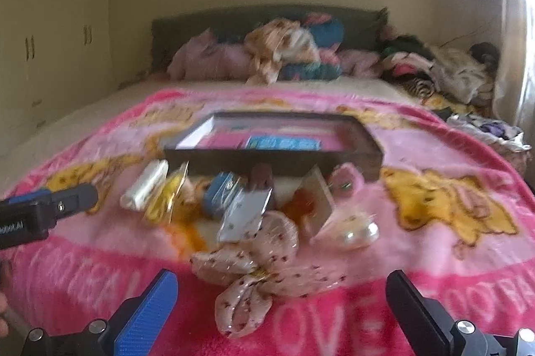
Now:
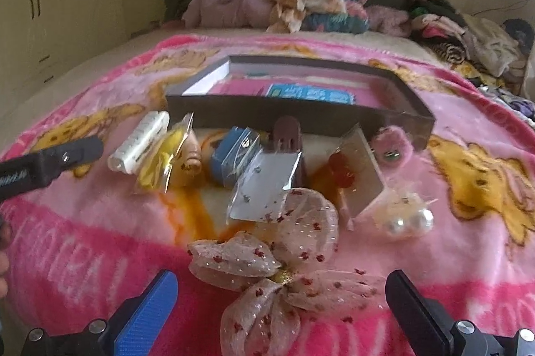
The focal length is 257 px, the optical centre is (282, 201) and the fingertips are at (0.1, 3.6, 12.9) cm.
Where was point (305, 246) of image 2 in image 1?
[273, 251]
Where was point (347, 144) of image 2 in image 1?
[307, 181]
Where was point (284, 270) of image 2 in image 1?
[260, 270]
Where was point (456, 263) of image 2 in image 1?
[399, 261]
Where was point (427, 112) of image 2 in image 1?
[378, 149]
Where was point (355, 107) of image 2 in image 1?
[315, 152]
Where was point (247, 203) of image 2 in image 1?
[232, 229]
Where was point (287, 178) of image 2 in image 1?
[261, 209]
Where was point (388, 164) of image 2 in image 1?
[343, 194]
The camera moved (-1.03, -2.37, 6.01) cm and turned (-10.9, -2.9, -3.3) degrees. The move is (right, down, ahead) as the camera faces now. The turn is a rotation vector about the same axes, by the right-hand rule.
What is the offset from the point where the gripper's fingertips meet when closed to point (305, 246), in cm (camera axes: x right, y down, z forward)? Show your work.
In image 1: (273, 251)
Lens distortion: small
Corrected for the turn = (273, 251) rotated by (10.9, 2.9, 3.3) degrees = (285, 201)
Shift in y = 201 - 246 = -45 px
Pixels from centre = 201 - 201 = 0 px
Depth = (focal length × move down - pixels from centre × move ahead) / shift = (257 × (-2.37) - 0 × 6.01) / (-45) = (-609.09 - 0) / (-45) = -609.09 / (-45) = 13.5 cm
Right of the camera = (x - centre x) × depth / focal length = (305 - 282) × 13.5 / 257 = 1.2 cm
Down from the camera = (y - centre y) × depth / focal length = (246 - 201) × 13.5 / 257 = 2.4 cm
Offset = (right, down, depth) - fingertips = (1.2, 2.4, 13.5) - (0.1, 3.6, 12.9) = (1.1, -1.2, 0.6) cm
Between the fingers? maybe
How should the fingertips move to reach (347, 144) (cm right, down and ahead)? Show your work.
In image 1: (307, 181)
Lens distortion: too large to triangulate
Estimated depth ≈ 21.3 cm
Right of the camera ≈ 5.6 cm
Down from the camera ≈ -4.9 cm
Offset = (right, down, depth) - fingertips = (5.6, -4.9, 21.3) - (0.1, 3.6, 12.9) = (5.5, -8.5, 8.4) cm
Between the fingers? no
